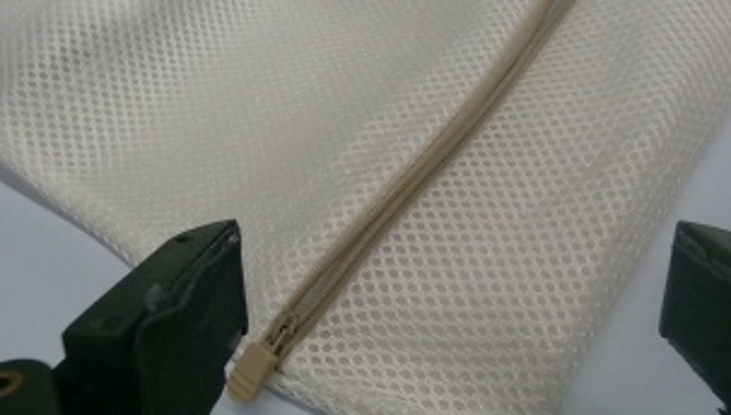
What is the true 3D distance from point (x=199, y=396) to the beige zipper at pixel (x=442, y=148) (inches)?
Roughly 4.9 inches.
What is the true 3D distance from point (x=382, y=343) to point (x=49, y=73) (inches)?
Roughly 7.2 inches.
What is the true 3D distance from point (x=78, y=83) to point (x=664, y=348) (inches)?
Roughly 9.3 inches.
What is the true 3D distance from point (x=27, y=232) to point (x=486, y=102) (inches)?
Roughly 7.0 inches.
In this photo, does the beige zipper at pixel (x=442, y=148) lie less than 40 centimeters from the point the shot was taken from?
yes
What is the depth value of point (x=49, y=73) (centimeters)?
22.8 centimeters, roughly.
